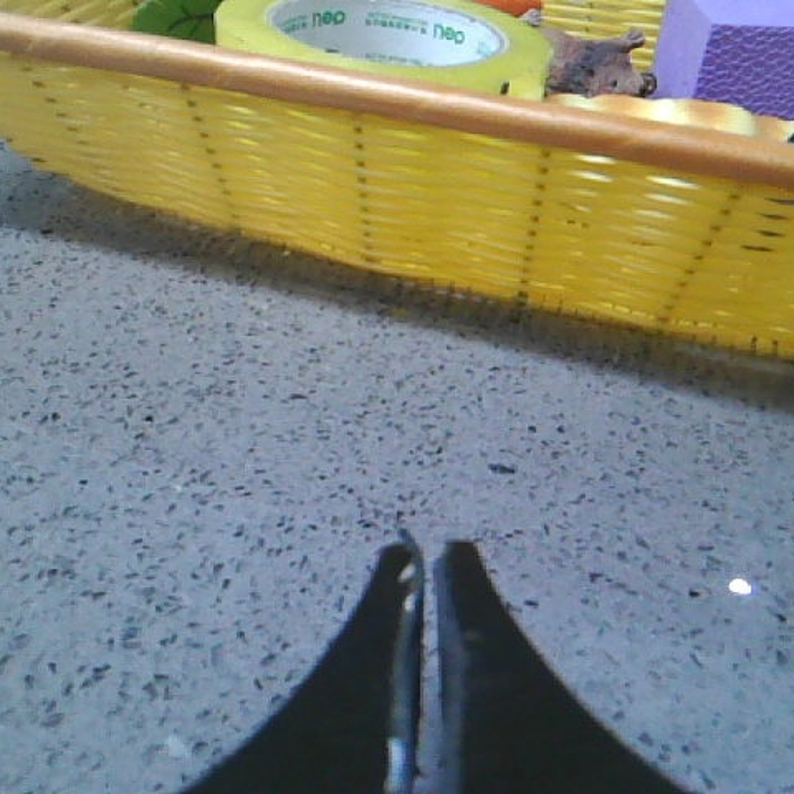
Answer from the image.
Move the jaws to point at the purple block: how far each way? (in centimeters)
Right by 12.7 cm, then up by 7.7 cm
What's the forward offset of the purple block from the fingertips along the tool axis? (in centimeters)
22.6 cm
